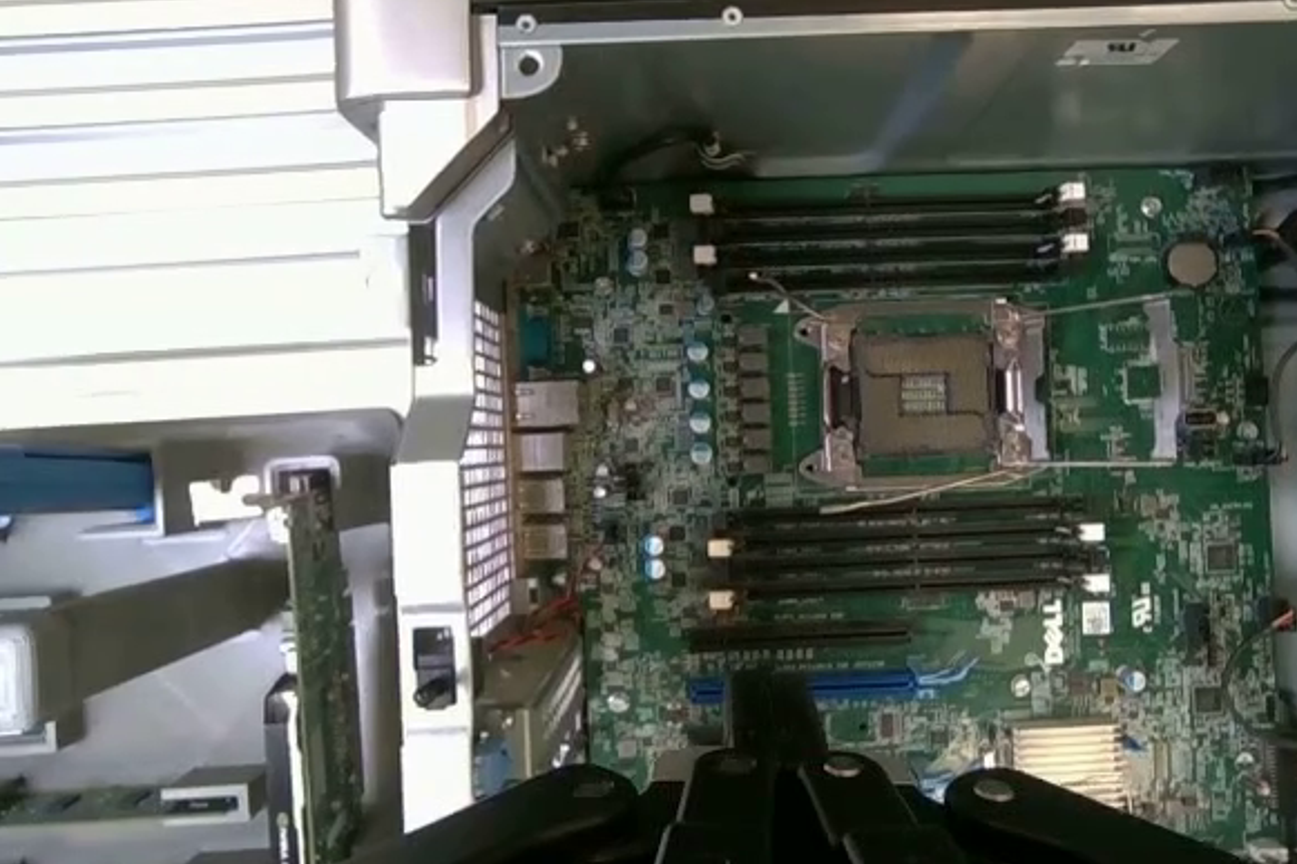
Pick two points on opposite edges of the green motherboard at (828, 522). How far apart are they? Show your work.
Real span ≈ 28.5 cm
Edges: (570, 530), (1266, 511)
Span in the image = √((1266 − 570)² + (530 − 511)²) = 696 px
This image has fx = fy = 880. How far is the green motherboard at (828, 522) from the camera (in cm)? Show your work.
Depth = focal length × real span ÷ span in the image = 880 × 28.5 ÷ 696 = 36.0 cm
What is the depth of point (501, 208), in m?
0.242
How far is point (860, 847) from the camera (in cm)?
8.7
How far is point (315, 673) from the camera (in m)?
0.310
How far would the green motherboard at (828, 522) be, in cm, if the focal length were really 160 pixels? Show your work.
Depth = focal length × real span ÷ span in the image = 160 × 28.5 ÷ 696 = 6.6 cm
